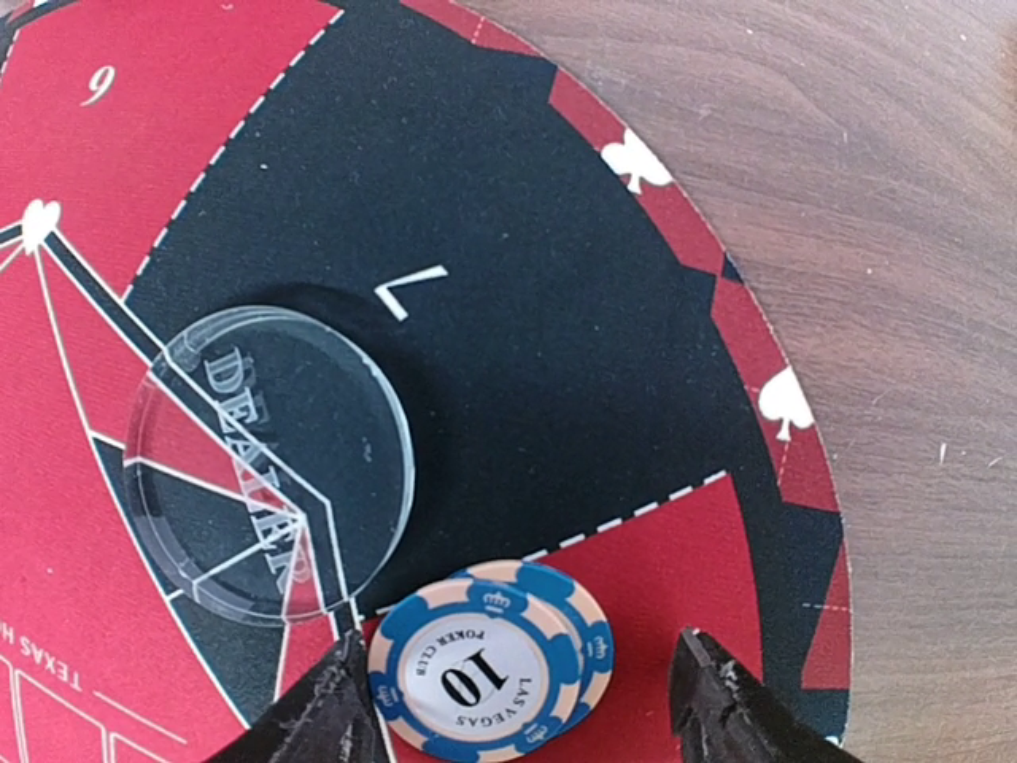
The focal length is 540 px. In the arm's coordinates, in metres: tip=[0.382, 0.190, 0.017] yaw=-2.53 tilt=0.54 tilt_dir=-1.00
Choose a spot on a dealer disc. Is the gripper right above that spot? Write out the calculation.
Dealer disc: pixel (283, 428)
Spot straight below the gripper: (525, 665)
Offset right in the image ~ -0.045 m
Offset up in the image ~ 0.045 m
Image right, in the arm's axes = (cos(yaw), sin(yaw)) = (cos(-2.53), sin(-2.53)) = (-0.819, -0.574)
Image up, in the arm's axes = (-sin(yaw), cos(yaw)) = (0.574, -0.819)
Move = offset right * image right + offset up * image up = -0.045 * (-0.819, -0.574) + 0.045 * (0.574, -0.819) = (0.063, -0.011) m
New position = tip + move = (0.382, 0.190) + (0.063, -0.011) = (0.445, 0.179) m
Length of the move = sqrt(0.063**2 + (-0.011)**2) = 0.064 m
Lined up (within 0.02 m)? 0.064 >= 0.02, so no
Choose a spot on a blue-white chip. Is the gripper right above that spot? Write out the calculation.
Blue-white chip: pixel (471, 660)
Spot straight below the gripper: (525, 665)
Offset right in the image ~ -0.009 m
Offset up in the image ~ 0.003 m
Image right, in the arm's axes = (cos(yaw), sin(yaw)) = (cos(-2.53), sin(-2.53)) = (-0.819, -0.574)
Image up, in the arm's axes = (-sin(yaw), cos(yaw)) = (0.574, -0.819)
Move = offset right * image right + offset up * image up = -0.009 * (-0.819, -0.574) + 0.003 * (0.574, -0.819) = (0.009, 0.003) m
New position = tip + move = (0.382, 0.190) + (0.009, 0.003) = (0.391, 0.193) m
Length of the move = sqrt(0.009**2 + 0.003**2) = 0.009 m
Lined up (within 0.02 m)? 0.009 < 0.02, so yes
